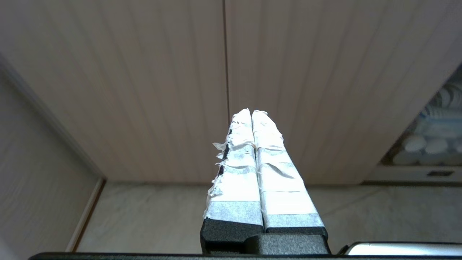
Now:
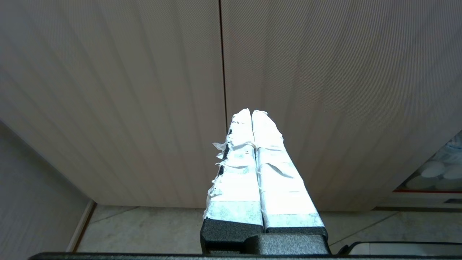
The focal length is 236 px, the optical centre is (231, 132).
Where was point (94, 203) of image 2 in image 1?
[103, 181]
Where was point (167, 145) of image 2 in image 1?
[174, 115]
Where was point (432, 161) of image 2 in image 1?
[413, 135]
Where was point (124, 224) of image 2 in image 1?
[131, 199]
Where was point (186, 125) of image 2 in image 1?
[192, 94]
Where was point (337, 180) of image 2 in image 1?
[327, 150]
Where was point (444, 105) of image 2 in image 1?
[414, 73]
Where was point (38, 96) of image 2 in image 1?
[63, 67]
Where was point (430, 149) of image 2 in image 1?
[407, 117]
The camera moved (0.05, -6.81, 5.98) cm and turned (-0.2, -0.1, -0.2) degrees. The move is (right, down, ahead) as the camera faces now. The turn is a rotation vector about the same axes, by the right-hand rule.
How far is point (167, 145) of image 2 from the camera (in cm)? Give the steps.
In image 1: (174, 115)
Lens distortion: small
Corrected for the turn = (174, 115) rotated by (0.2, 0.1, 0.2) degrees = (174, 114)
Shift in y = 114 - 145 = -31 px
Pixels from centre = 114 - 132 = -18 px
Depth = (focal length * move down - pixels from centre * move ahead) / shift = (236 * (-6.81) - (-18) * 5.98) / (-31) = (-1607.16 - (-107.64)) / (-31) = -1499.52 / (-31) = 48.4 cm
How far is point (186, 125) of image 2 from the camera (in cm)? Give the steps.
In image 1: (192, 94)
Lens distortion: small
Corrected for the turn = (192, 94) rotated by (0.2, 0.1, 0.2) degrees = (193, 93)
Shift in y = 93 - 125 = -32 px
Pixels from centre = 93 - 132 = -39 px
Depth = (focal length * move down - pixels from centre * move ahead) / shift = (236 * (-6.81) - (-39) * 5.98) / (-32) = (-1607.16 - (-233.22)) / (-32) = -1373.94 / (-32) = 42.9 cm
